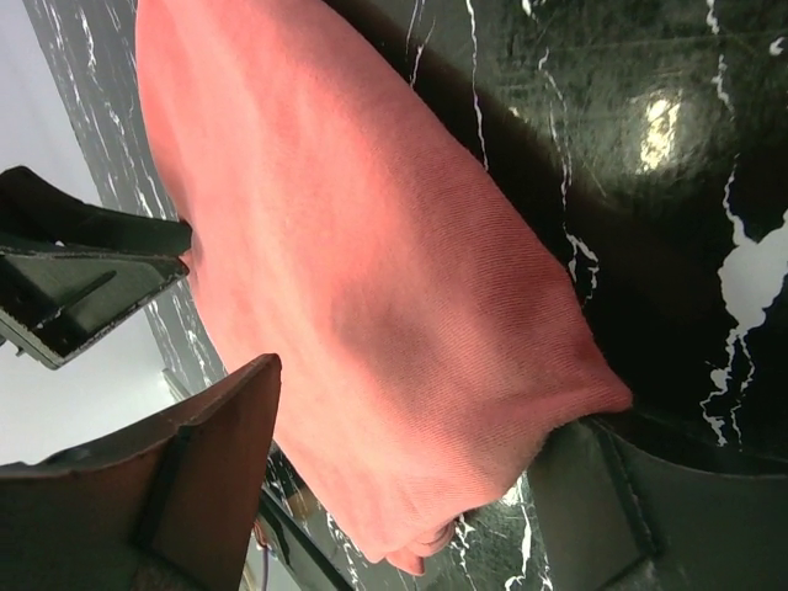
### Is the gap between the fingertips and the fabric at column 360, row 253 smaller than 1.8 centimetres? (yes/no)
no

